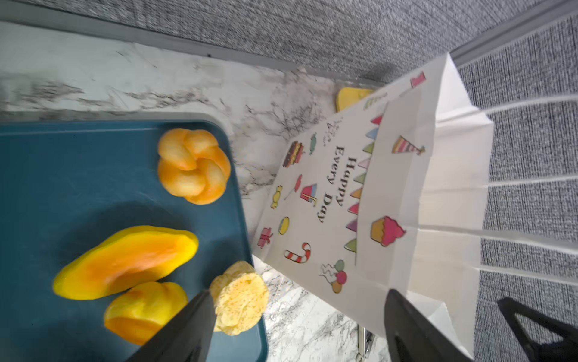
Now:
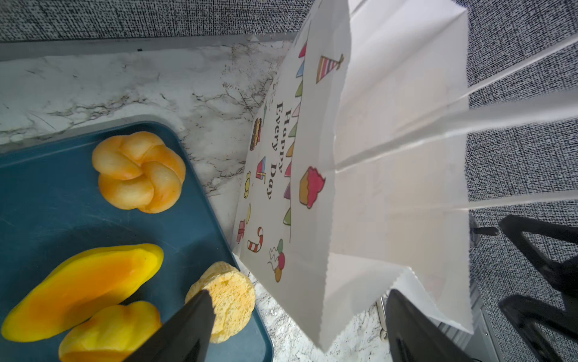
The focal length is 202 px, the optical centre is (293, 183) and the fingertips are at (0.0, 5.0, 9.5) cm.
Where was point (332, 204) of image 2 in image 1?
[413, 252]
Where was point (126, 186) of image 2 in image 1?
[184, 176]
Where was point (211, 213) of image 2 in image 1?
[241, 214]
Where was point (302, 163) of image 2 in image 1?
[375, 209]
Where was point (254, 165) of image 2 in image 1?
[290, 183]
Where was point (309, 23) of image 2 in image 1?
[387, 102]
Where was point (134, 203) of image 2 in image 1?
[186, 192]
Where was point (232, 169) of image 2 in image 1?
[264, 179]
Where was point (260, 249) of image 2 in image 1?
[306, 262]
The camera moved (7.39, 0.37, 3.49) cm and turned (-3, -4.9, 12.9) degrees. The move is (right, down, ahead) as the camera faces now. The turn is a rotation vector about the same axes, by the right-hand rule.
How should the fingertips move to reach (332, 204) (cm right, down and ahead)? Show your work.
Same point in image 1: (413, 252)
Lens distortion: small
Without the rotation = (413, 252) rotated by (3, 4.9, -12.9) degrees = (448, 213)
Parallax in x = 448 - 332 = 116 px
Pixels from centre = 448 - 293 = 155 px
Depth = (focal length × move right - pixels from centre × move ahead) / parallax = (202 × 7.39 - 155 × 3.49) / 116 = (1492.78 - 540.95) / 116 = 951.83 / 116 = 8.2 cm
Right of the camera = (x - centre x) × depth / focal length = (332 - 293) × 8.2 / 202 = 1.6 cm
Down from the camera = (y - centre y) × depth / focal length = (204 - 183) × 8.2 / 202 = 0.9 cm
From the fingertips = (right, down, depth) - fingertips = (1.6, 0.9, 8.2) - (0.0, 5.0, 9.5) = (1.6, -4.1, -1.3) cm
Is that point where the fingertips would close? no
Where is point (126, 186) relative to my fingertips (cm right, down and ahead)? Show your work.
Same point in image 1: (184, 176)
Lens distortion: small
Without the rotation = (184, 176) rotated by (3, 4.9, -12.9) degrees = (205, 188)
Parallax in x = 205 - 126 = 79 px
Pixels from centre = 205 - 293 = -88 px
Depth = (focal length × move right - pixels from centre × move ahead) / parallax = (202 × 7.39 - (-88) × 3.49) / 79 = (1492.78 - (-307.12)) / 79 = 1799.9 / 79 = 22.8 cm
Right of the camera = (x - centre x) × depth / focal length = (126 - 293) × 22.8 / 202 = -18.8 cm
Down from the camera = (y - centre y) × depth / focal length = (186 - 183) × 22.8 / 202 = 0.3 cm
From the fingertips = (right, down, depth) - fingertips = (-18.8, 0.3, 22.8) - (0.0, 5.0, 9.5) = (-18.8, -4.7, 13.3) cm
Is that point where the fingertips would close? no
